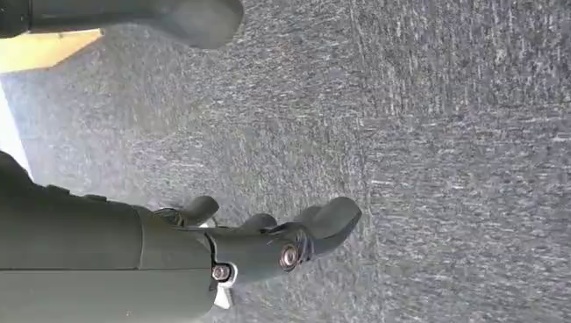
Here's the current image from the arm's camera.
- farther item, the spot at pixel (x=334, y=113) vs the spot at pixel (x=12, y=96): spot at pixel (x=12, y=96)
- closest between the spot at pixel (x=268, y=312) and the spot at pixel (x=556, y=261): spot at pixel (x=556, y=261)
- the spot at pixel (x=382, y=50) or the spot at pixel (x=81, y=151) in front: spot at pixel (x=382, y=50)
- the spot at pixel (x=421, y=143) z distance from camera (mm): 582
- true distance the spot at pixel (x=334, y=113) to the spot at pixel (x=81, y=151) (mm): 1183
